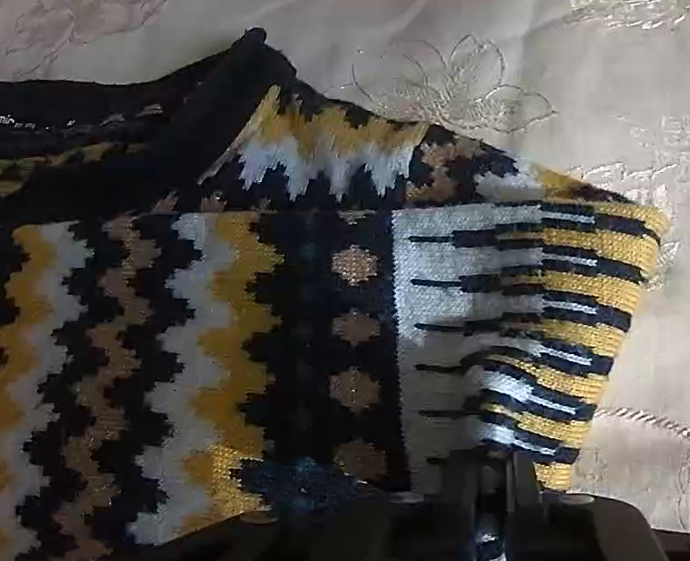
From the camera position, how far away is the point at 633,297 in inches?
6.55

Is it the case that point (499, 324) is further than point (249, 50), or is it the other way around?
point (249, 50)

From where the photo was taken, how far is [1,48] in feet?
0.93

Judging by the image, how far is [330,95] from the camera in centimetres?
23.7

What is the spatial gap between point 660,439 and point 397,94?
147 millimetres

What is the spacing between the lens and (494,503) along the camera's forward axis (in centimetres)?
10.9

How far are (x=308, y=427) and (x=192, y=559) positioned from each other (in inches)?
3.23

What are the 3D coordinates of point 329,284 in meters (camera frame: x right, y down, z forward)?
(-0.004, 0.001, 0.183)

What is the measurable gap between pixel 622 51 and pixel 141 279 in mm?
188

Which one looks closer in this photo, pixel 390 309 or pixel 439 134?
pixel 390 309

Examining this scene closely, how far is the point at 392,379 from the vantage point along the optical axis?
0.551ft

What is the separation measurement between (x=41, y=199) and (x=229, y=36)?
100mm

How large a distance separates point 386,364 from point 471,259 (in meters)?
0.04

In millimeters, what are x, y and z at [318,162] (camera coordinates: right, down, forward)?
(-9, -38, 213)

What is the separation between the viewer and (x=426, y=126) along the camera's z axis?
21.4 centimetres

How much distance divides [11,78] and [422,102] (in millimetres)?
192

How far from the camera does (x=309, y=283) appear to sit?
184 mm

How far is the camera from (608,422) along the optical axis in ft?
0.53

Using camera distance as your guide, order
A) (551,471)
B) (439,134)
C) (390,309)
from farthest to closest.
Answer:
1. (439,134)
2. (390,309)
3. (551,471)

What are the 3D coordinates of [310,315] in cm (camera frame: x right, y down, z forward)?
(-0.9, 0.9, 17.9)

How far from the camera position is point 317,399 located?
0.551ft

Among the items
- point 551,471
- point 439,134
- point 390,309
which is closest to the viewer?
point 551,471

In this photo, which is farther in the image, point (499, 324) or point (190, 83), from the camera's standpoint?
point (190, 83)
